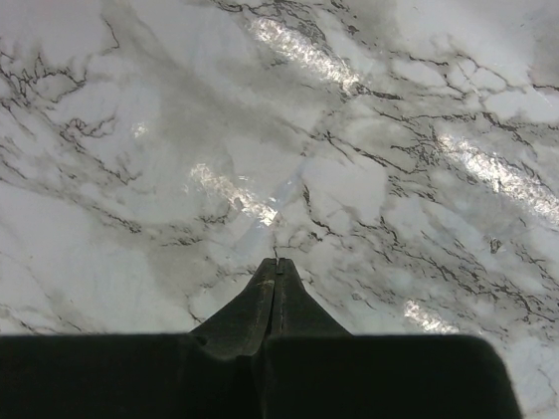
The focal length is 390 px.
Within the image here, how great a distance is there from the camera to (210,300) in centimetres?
21.7

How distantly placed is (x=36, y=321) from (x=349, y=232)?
206 mm

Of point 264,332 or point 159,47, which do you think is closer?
point 264,332

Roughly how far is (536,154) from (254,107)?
0.13 m

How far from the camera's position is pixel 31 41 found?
21.1cm

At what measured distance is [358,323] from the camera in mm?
200

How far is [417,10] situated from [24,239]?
9.74 inches

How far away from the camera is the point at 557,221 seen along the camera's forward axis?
16.9 cm

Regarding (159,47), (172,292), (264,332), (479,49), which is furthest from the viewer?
(172,292)

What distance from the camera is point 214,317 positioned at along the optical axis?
9.2 cm

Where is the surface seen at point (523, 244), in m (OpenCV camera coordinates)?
(0.112, 0.016, 0.174)

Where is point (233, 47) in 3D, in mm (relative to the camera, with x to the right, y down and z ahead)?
(-22, -77, 187)

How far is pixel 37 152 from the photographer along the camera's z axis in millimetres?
224

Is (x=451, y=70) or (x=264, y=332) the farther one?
(x=451, y=70)

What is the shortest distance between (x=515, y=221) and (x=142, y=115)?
0.619 feet

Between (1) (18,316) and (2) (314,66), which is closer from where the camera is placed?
(2) (314,66)

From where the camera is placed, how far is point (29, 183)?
229 millimetres

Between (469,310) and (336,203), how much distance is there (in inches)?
3.28

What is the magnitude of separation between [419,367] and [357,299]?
17.2 cm

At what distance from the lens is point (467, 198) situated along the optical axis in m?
0.18

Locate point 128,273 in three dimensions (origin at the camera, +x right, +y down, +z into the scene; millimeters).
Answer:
(-86, 37, 226)

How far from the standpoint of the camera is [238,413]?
0.06 meters

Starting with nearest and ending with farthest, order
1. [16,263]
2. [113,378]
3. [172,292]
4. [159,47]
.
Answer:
[113,378]
[159,47]
[172,292]
[16,263]
